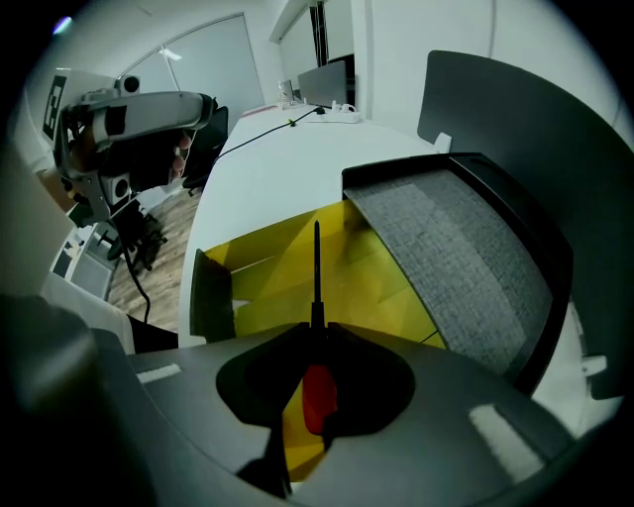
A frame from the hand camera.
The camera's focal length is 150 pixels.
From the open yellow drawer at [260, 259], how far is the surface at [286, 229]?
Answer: 0.053 m.
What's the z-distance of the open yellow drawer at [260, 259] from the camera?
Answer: 0.166 m.
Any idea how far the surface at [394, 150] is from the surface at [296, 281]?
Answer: 0.373 m.
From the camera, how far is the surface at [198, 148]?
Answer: 1.102 m.
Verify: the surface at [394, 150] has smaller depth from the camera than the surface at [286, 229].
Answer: No.
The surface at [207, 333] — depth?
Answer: 0.094 m.
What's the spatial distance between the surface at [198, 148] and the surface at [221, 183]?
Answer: 1.553 m.
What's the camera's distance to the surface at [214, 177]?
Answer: 0.329 m.
